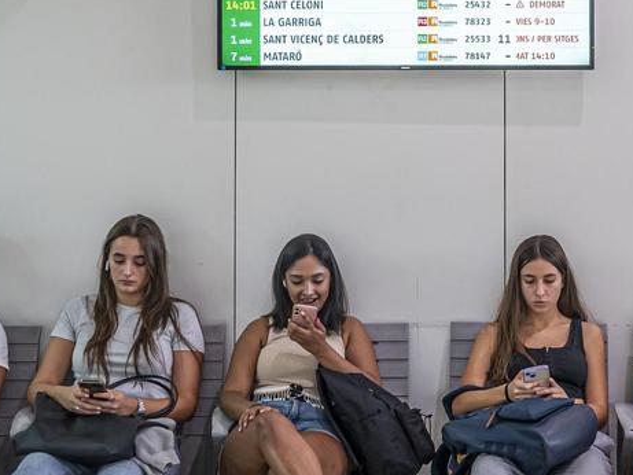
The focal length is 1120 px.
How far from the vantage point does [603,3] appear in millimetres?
4432

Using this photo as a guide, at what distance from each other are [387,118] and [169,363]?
129 centimetres

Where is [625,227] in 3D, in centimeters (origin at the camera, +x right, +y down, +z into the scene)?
(124, -4, 441)

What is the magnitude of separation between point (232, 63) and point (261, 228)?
666 millimetres

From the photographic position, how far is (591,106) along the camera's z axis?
443 cm

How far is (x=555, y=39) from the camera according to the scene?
14.4ft

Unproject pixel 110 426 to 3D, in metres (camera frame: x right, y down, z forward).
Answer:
(-0.69, 0.63, 3.82)

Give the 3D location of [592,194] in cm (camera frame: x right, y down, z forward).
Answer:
(111, -17, 443)

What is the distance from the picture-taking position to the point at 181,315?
4321 mm

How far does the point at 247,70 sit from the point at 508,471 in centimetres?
192

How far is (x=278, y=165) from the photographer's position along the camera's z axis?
4574mm

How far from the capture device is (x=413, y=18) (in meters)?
4.43

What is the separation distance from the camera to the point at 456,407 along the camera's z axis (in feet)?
13.1

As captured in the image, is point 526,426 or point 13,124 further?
point 13,124

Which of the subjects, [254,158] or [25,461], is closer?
[25,461]

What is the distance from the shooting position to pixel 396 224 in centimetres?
452

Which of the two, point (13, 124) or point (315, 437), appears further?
point (13, 124)

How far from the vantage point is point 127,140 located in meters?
4.64

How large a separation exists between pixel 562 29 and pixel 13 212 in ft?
7.67

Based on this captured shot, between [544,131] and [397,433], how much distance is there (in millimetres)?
1410

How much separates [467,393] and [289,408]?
2.12 ft
